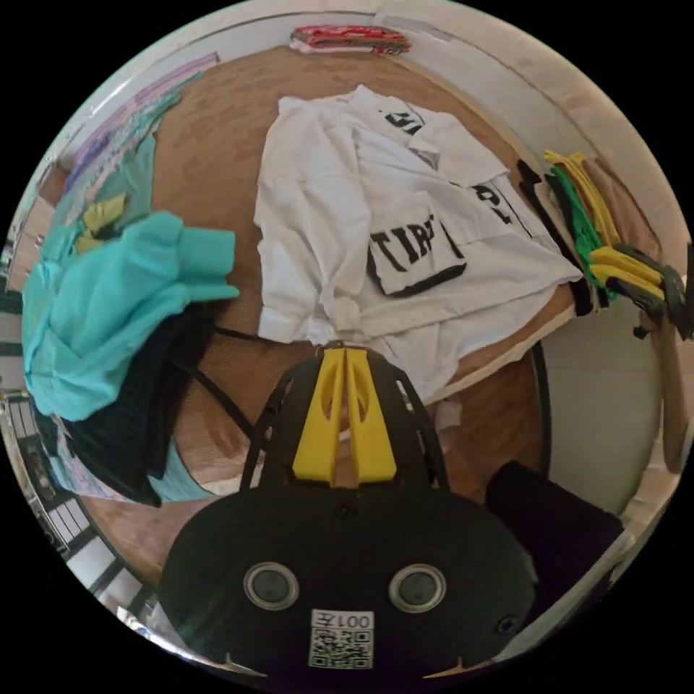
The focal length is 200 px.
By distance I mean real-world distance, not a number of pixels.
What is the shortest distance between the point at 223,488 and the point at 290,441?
253 millimetres

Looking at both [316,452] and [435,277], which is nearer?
[316,452]

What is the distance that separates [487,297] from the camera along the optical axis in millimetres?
249

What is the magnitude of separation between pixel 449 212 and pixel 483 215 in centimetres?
6.6

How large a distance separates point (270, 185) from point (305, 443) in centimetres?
32.4

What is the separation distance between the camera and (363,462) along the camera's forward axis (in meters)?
0.067

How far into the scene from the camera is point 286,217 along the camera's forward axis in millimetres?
212

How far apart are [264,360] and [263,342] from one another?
2.1 cm

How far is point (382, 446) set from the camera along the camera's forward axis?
0.235 ft

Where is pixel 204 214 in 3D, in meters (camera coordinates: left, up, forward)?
(0.213, 0.203, 0.209)

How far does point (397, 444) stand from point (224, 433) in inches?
8.94

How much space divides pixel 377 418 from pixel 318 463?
3.0 cm

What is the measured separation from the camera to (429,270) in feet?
0.788

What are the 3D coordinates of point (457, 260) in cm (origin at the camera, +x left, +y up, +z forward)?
(-15.0, 13.1, 24.7)

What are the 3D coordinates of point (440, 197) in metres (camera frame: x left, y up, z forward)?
(-0.141, 0.246, 0.248)

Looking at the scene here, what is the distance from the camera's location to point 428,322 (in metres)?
0.227

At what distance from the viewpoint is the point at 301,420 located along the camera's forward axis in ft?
0.261

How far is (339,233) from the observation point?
0.713ft

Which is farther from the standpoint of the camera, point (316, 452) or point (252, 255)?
point (252, 255)

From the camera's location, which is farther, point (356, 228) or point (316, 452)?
point (356, 228)

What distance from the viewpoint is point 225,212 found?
0.219 meters
